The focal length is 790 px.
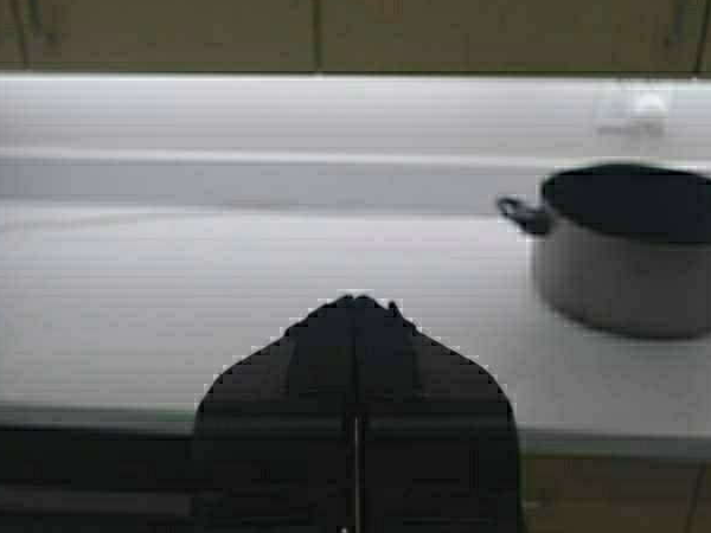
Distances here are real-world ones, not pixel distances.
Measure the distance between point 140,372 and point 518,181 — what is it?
658 millimetres

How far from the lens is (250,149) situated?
1.244 m

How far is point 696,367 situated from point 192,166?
2.596ft

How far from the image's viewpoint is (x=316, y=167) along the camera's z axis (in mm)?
1240

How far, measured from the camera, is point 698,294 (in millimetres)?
886

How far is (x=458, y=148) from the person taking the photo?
1220 mm

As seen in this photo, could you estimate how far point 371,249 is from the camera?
1.174 meters

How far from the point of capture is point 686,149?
1.194 m

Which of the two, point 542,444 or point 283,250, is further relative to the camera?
point 283,250

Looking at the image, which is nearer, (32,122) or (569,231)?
(569,231)

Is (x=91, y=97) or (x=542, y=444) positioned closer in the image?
(x=542, y=444)

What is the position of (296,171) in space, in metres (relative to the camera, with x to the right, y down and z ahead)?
(-0.092, -0.150, 1.244)

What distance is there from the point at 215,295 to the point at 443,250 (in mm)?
345

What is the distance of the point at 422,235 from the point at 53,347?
56.4 centimetres

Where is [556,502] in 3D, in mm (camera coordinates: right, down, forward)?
(205, 242, 793)

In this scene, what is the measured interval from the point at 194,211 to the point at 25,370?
0.459 m

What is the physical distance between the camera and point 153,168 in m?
1.260

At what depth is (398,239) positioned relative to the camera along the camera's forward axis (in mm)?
1205

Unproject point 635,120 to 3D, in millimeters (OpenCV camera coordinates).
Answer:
(419, -219, 1181)

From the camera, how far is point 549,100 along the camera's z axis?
117.9 centimetres

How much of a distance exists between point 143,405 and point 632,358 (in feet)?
1.777
